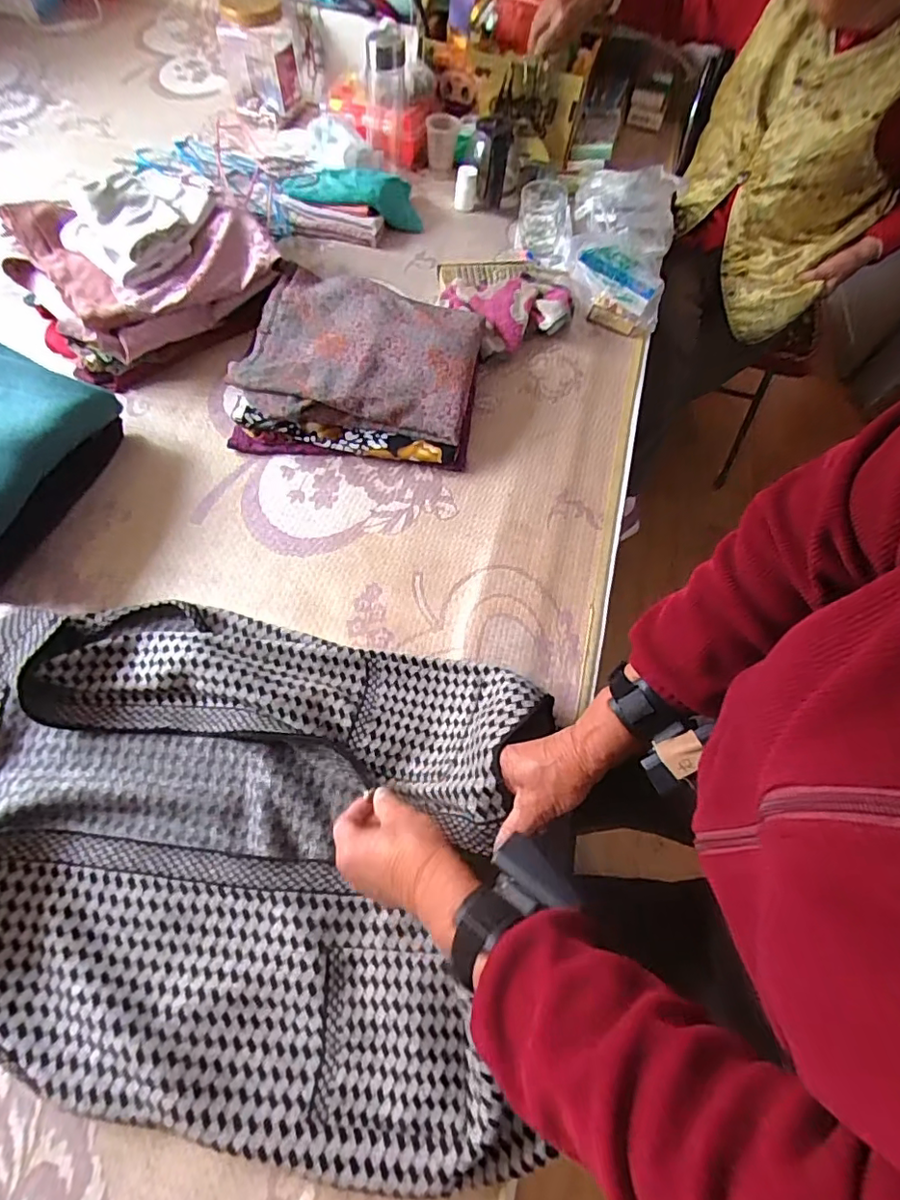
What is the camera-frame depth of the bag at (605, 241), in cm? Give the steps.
Edge pixels: (614, 169), (614, 331)
True span across the line of sight ≈ 27.6 cm
Apparent span = 331 - 169 = 162 px
Focal length ≈ 540 px
Depth = focal length * true span / apparent span = 540 * 27.6 / 162 = 92.0 cm
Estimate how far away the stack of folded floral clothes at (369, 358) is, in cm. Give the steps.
Edge pixels: (228, 367), (473, 399)
True span across the line of sight ≈ 35.4 cm
Apparent span = sqrt((473 - 228)^2 + (399 - 367)^2) = 247 px
Depth = focal length * true span / apparent span = 540 * 35.4 / 247 = 77.4 cm
